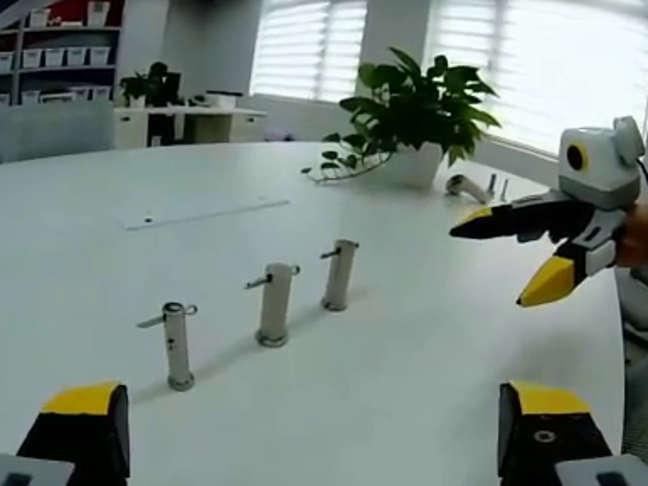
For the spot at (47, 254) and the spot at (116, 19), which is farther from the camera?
spot at (116, 19)
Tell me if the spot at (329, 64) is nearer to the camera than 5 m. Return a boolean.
True
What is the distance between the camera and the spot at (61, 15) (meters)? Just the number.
3.15
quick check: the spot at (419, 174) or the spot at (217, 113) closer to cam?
spot at (419, 174)
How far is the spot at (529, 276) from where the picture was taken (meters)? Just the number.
0.47
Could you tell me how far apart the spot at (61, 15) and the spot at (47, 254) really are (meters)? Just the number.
5.38
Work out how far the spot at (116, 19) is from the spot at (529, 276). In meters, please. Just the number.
5.57
